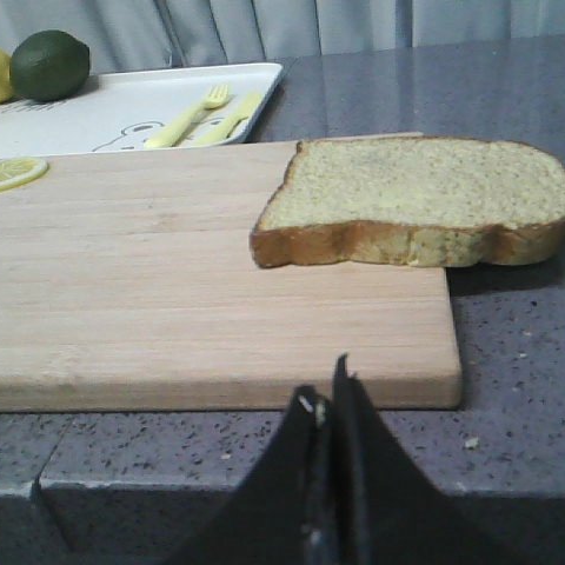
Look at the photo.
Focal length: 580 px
Along the gripper's pointing direction, would the wooden cutting board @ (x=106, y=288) lie beyond a 200 millimeters advance? True or false?
=> false
Gripper needs to go left or right to reach the wooden cutting board?
=> left
